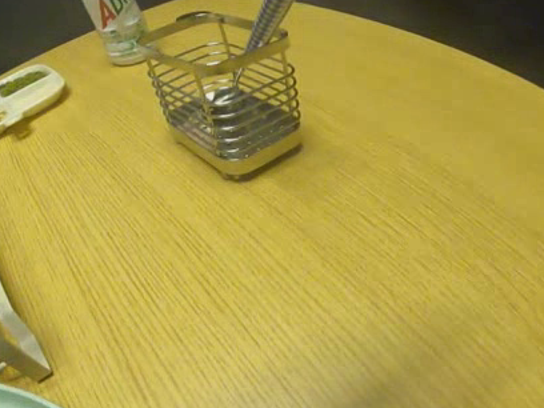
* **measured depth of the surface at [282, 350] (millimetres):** 208
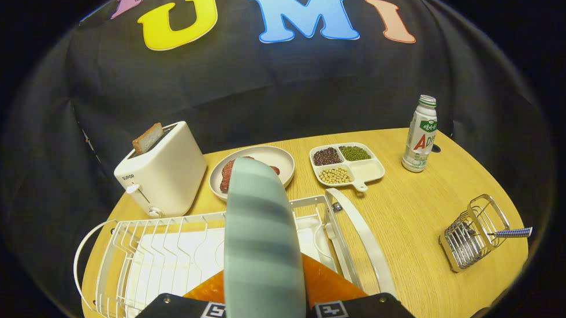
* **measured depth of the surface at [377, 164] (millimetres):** 403
